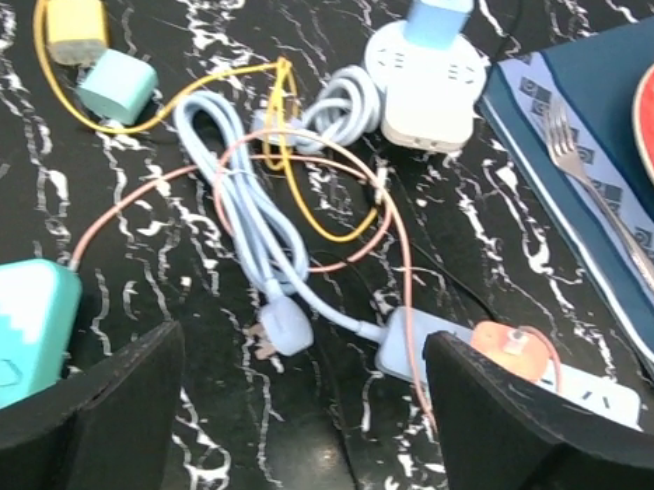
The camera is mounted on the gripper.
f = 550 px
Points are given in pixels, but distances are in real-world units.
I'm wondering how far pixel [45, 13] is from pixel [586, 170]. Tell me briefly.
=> It's about 0.471 m.
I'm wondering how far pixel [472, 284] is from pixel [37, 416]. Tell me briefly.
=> It's about 0.362 m.
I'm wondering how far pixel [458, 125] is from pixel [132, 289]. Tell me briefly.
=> It's about 0.262 m.
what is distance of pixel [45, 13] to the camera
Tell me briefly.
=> Around 0.457 m.
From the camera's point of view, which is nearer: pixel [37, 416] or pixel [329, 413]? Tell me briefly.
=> Pixel [37, 416] is in front.
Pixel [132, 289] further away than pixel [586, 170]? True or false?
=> False
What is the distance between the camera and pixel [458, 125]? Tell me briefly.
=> Approximately 0.407 m.
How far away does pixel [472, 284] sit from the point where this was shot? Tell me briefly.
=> Somewhere near 0.409 m.
